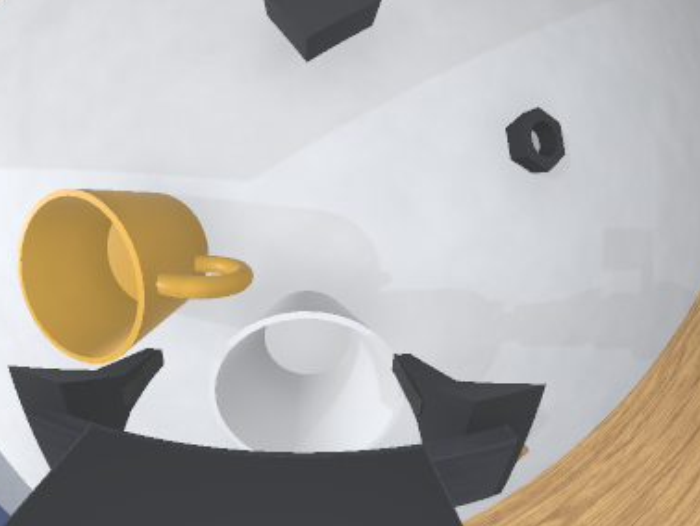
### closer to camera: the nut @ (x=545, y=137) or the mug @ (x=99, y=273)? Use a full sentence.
Checking the nut @ (x=545, y=137) against the mug @ (x=99, y=273), the one with less depth is the mug.

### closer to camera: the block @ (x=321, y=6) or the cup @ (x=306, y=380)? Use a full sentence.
Checking the block @ (x=321, y=6) against the cup @ (x=306, y=380), the one with less depth is the block.

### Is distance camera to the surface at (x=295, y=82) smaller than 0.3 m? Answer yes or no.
Yes.

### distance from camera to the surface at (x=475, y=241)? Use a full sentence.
The estimated depth of the surface at (x=475, y=241) from the camera is 20.8 cm.

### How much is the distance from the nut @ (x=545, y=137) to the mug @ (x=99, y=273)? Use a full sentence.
Taking depth into account, the nut @ (x=545, y=137) and the mug @ (x=99, y=273) are 32.1 cm apart.

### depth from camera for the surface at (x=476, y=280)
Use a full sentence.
Relative to the camera, the surface at (x=476, y=280) sits at a depth of 21.3 cm.

